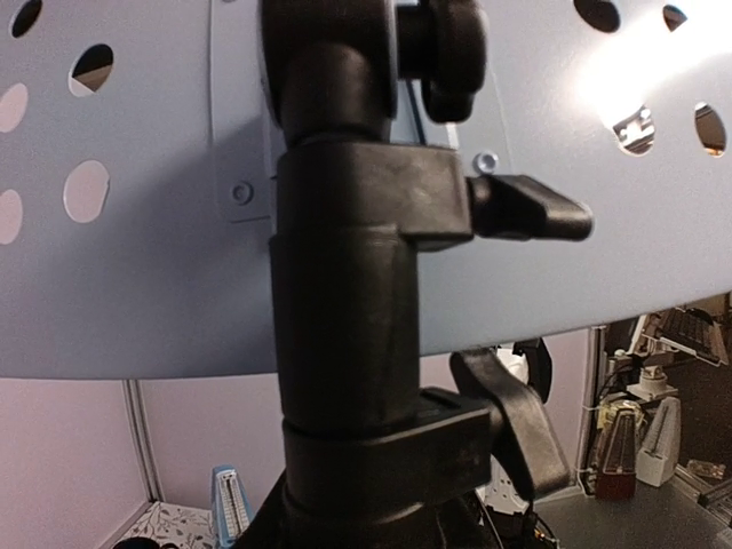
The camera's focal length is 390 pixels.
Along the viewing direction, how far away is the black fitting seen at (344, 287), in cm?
About 5.1cm

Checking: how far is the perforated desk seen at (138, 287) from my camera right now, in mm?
About 98mm

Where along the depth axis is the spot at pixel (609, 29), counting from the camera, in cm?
About 9.6cm

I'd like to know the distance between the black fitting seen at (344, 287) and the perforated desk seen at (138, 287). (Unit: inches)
About 3.0in

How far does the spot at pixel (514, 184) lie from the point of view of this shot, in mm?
About 66mm

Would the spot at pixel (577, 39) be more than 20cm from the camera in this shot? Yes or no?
No

